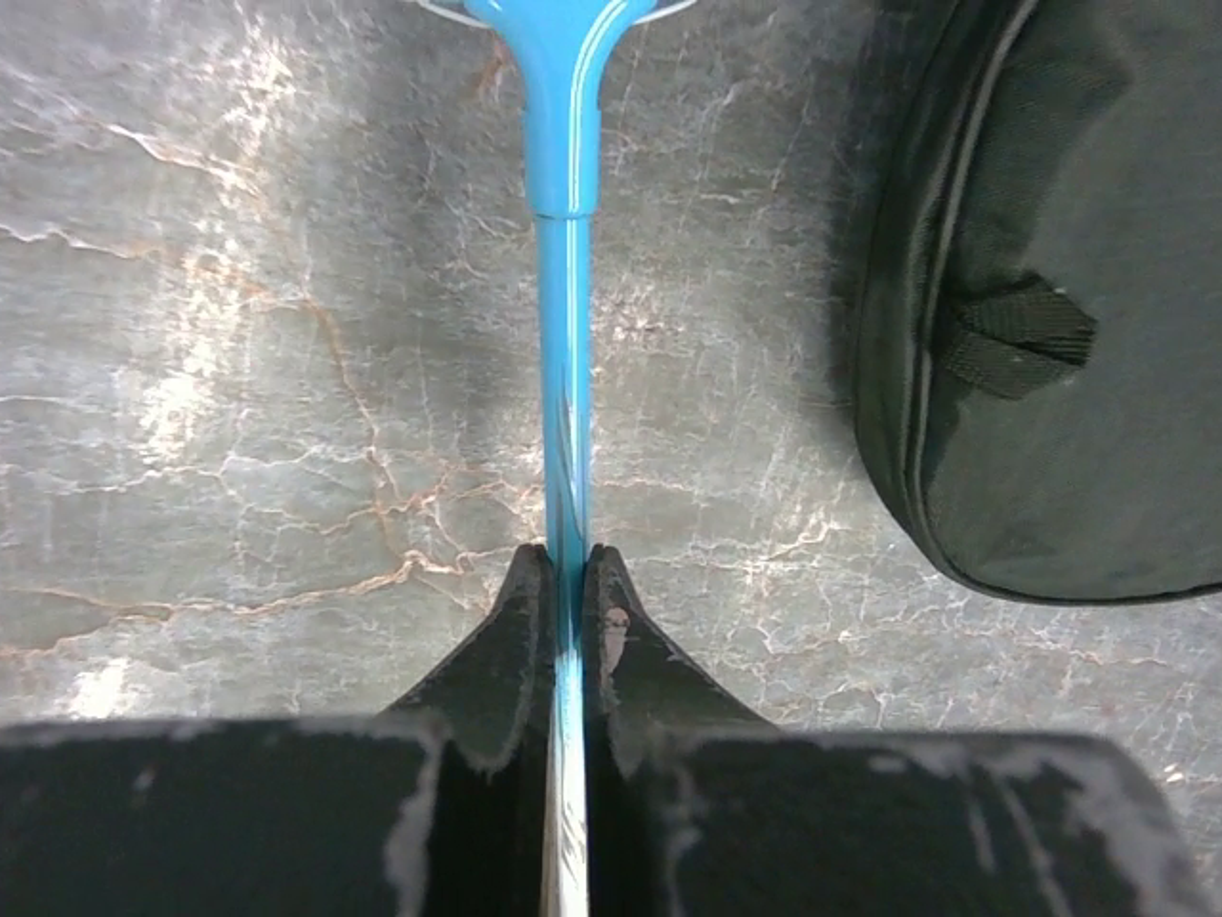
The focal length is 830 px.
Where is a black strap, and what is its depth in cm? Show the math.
Position in the image: (1018, 333)
Edges: (935, 359), (1095, 321)
Size in pixels = √((1095 - 935)² + (359 - 321)²) = 164 px
True size ≈ 2.7 cm
Distance from the camera = focal length × true size / size in pixels = 830 × 2.7 / 164 = 13.7 cm
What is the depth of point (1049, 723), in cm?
27.6
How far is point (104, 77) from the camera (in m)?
0.137
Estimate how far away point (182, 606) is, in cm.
18.4
